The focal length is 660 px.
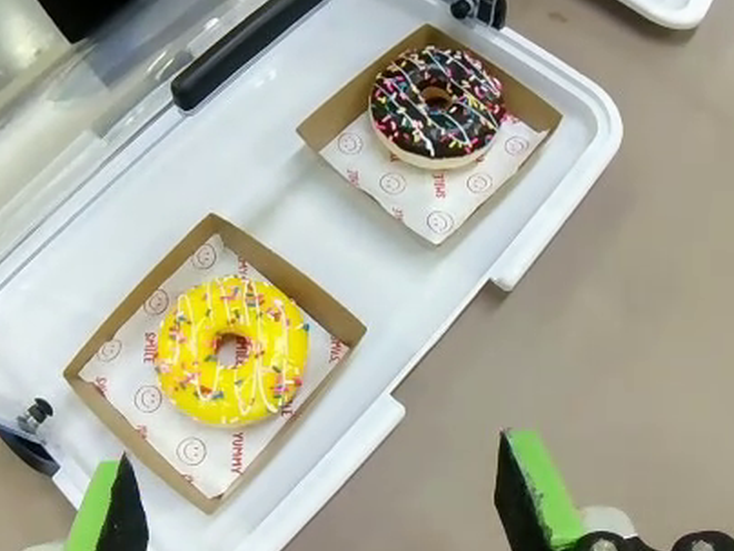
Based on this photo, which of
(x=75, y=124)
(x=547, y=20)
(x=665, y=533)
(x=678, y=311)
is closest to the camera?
(x=75, y=124)

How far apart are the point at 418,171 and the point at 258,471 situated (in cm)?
22.3

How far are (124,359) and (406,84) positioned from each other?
0.865ft

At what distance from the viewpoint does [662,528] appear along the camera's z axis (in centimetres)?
37.6

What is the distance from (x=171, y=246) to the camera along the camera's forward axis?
0.433 m

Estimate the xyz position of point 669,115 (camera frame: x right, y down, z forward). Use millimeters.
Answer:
(250, -128, 490)

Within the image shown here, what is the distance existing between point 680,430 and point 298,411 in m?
0.252

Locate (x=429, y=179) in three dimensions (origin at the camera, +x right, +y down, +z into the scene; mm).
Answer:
(43, -65, 443)

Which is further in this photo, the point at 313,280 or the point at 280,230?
the point at 280,230

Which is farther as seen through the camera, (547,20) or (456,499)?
(547,20)

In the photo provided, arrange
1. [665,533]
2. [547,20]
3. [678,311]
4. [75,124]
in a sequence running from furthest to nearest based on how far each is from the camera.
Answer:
[547,20]
[678,311]
[665,533]
[75,124]

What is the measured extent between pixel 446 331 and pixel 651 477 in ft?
0.552

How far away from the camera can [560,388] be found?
0.409 m

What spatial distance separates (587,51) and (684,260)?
0.193 metres

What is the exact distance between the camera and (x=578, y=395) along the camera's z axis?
40.8 centimetres

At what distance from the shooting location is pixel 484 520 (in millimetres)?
379

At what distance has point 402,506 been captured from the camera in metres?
0.381

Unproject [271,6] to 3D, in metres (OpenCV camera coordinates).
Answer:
(-0.040, -0.116, 0.266)

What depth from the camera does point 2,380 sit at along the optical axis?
1.257 ft

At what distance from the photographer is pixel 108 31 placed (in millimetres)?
295

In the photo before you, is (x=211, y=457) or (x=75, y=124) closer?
(x=75, y=124)

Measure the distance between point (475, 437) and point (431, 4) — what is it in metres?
0.327

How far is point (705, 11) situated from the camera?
50.3cm
